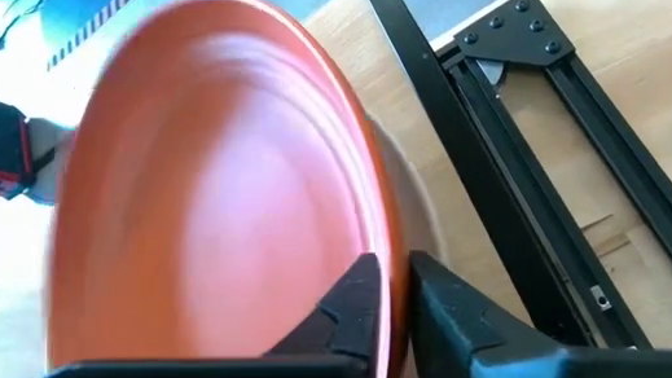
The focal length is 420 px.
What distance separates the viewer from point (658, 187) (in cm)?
24.5

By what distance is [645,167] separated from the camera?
250mm

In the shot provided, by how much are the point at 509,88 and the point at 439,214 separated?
187mm

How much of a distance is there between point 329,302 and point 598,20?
31.9 centimetres

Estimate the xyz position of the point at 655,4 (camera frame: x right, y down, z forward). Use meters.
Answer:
(0.217, -0.125, 0.276)

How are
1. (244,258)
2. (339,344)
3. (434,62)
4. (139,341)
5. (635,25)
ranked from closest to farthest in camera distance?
(339,344), (434,62), (244,258), (139,341), (635,25)

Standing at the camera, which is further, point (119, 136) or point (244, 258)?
point (119, 136)

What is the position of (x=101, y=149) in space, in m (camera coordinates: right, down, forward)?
(-0.112, -0.019, 0.204)

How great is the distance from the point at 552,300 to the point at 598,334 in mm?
171

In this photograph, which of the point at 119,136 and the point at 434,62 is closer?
the point at 434,62

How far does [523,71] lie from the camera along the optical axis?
30.4cm

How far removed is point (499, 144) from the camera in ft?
0.97

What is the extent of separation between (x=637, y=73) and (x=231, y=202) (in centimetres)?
27.6

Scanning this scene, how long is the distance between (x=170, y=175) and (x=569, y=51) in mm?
262

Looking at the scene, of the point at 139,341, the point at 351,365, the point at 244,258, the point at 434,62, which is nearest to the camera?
the point at 351,365

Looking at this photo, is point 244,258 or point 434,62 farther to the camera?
point 244,258

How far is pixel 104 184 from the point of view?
21.0 cm

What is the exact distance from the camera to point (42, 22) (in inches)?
97.64

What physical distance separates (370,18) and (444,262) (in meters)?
0.12

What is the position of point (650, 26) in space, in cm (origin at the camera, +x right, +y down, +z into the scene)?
(21.3, -11.0, 27.5)

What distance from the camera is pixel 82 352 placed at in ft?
0.64

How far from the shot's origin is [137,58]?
18.0cm

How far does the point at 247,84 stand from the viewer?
0.547ft
